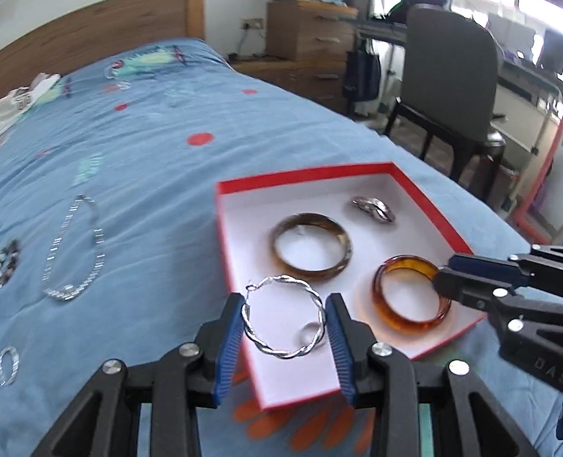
<question>Point to the blue bedspread, then give the depth in cm. If something is missing from the image, reply not visible.</question>
<answer>[139, 134], 42 cm</answer>
<question>How far away from the viewer does the surface at [121, 176] sit? Give it in cm. Roughly is fine. Answer in a sentence.</question>
<answer>The distance between the camera and the surface at [121, 176] comes out to 32 cm.</answer>
<question>Locate the red box and estimate the distance from the camera (cm). If something is missing from the image, reply not visible.</question>
<answer>[303, 180], 27 cm</answer>
<question>Which object, the surface at [481, 276] or the surface at [191, 257], has more distance to the camera? Answer in a sentence.</question>
<answer>Of the surface at [481, 276] and the surface at [191, 257], the one farther from the camera is the surface at [191, 257].</answer>
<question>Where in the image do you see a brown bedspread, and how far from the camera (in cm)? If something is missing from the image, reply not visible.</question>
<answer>not visible</answer>
